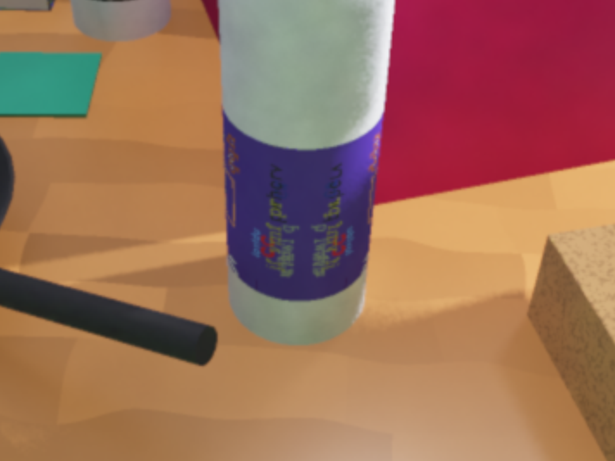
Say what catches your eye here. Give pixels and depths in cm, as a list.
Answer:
- tile (40, 85): 78.2 cm
- bottle (303, 87): 46.7 cm

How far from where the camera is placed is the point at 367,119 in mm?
500

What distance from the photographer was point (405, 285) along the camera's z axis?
64.1 cm

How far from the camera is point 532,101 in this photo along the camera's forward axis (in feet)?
2.201

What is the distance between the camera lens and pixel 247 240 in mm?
555

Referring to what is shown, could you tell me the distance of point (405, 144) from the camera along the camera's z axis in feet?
2.175

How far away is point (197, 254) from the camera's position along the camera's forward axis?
65.5 centimetres

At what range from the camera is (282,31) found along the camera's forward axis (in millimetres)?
447
